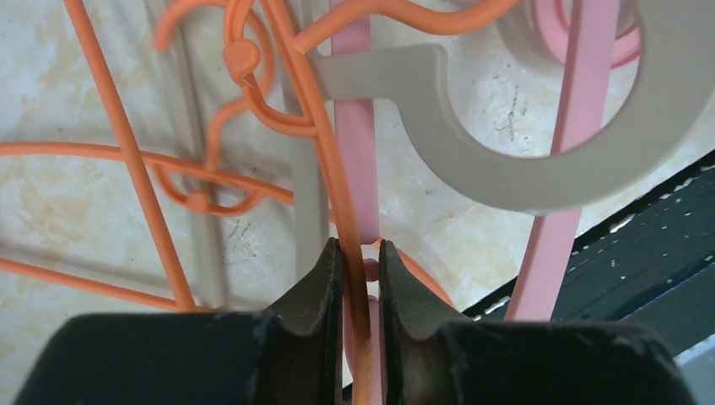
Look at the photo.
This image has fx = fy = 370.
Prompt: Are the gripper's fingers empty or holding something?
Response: They are closing around part of an orange hanger, with a pink piece right beside it.

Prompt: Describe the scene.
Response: Plastic hangers in orange, grey and pink lie jumbled on a pale, marble-like surface. A black two-fingered gripper reaches in from the bottom, around an orange hanger. A dark speckled area shows at the lower right.

Prompt: Let me know the depth of the spot at pixel (50, 204). (Unit: centimeters) Leave out the unit.
Response: 22.0

Prompt: Compare the depth of the pink bar at (354, 152) and the point at (523, 181). Which is farther?
Response: pink bar

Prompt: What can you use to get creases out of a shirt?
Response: An iron or a steamer

Prompt: Compute the depth of the spot at pixel (369, 200) in camera coordinates. (Unit: centimeters) Leave out the unit.
Response: 14.6

Prompt: Camera-to-spot at pixel (421, 239) range (centimeters)? Leave out the unit.
Response: 23.6

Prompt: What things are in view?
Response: Orange, grey and pink hangers, a pale speckled surface, black gripper fingers

